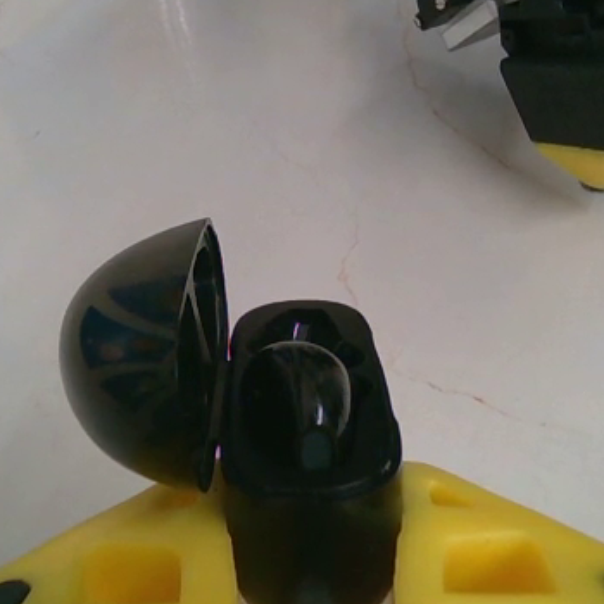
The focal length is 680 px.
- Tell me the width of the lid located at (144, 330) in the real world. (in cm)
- The lid located at (144, 330): about 2.0 centimeters.
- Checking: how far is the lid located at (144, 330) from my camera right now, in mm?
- The lid located at (144, 330) sits about 76 millimeters away.
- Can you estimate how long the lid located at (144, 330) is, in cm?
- That's around 3.0 centimeters.
